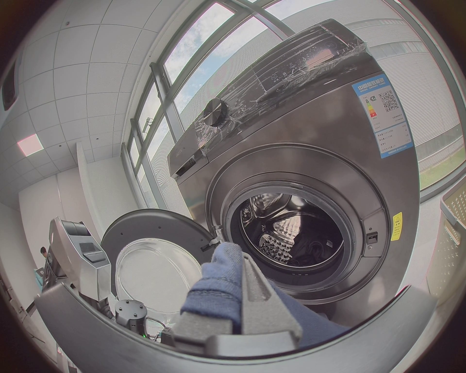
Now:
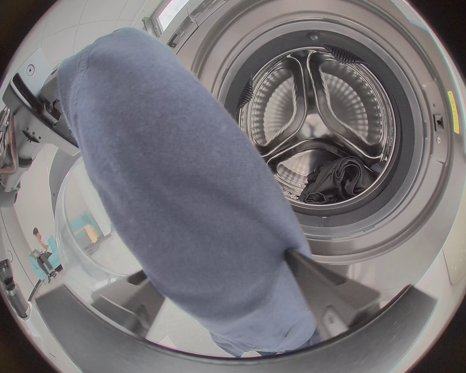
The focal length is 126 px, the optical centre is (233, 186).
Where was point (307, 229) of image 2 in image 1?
[284, 285]
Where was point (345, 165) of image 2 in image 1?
[312, 243]
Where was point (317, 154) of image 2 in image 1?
[303, 219]
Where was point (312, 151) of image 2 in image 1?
[298, 217]
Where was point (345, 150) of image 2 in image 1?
[325, 215]
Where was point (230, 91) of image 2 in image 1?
[234, 213]
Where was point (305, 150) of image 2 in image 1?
[293, 216]
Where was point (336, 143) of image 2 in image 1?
[317, 211]
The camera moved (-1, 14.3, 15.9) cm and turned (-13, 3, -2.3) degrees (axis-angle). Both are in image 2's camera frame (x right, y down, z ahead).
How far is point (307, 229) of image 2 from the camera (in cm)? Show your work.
In image 1: (284, 285)
Lens distortion: too large to triangulate
Depth: about 19.6 cm
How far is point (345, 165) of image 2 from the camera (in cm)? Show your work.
In image 1: (312, 243)
Lens distortion: too large to triangulate
Depth: about 19.5 cm
